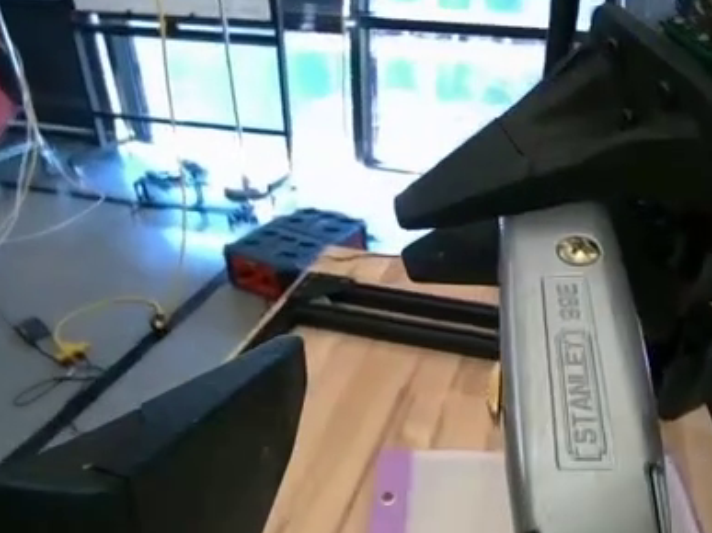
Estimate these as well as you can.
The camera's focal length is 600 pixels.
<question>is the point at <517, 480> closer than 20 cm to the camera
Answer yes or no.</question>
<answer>yes</answer>
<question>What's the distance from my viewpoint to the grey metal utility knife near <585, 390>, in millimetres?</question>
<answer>99 mm</answer>
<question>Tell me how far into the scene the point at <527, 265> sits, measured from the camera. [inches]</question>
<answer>5 in</answer>
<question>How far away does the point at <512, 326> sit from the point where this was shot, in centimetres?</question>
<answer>12 cm</answer>
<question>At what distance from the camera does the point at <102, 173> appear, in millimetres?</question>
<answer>3754 mm</answer>
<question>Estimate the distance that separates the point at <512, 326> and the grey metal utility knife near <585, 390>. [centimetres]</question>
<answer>2 cm</answer>
